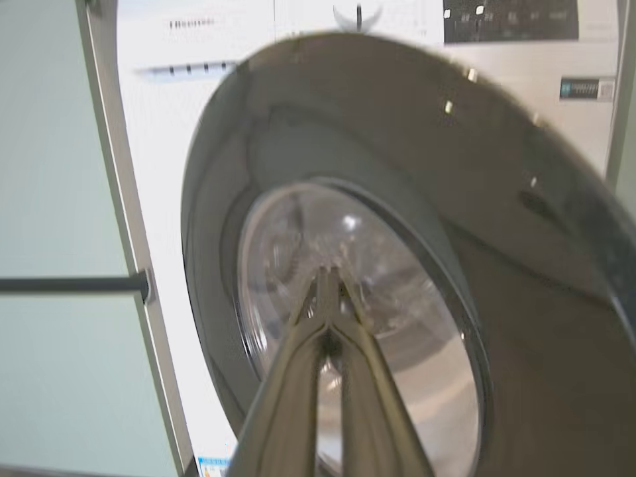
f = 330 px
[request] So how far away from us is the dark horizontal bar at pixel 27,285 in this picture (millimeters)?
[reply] 504 mm
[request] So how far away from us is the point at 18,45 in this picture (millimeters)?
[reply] 388 mm
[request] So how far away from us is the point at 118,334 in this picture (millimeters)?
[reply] 517 mm
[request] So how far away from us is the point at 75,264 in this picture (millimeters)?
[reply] 485 mm
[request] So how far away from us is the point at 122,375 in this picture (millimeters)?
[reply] 542 mm
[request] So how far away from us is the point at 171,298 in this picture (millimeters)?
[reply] 488 mm
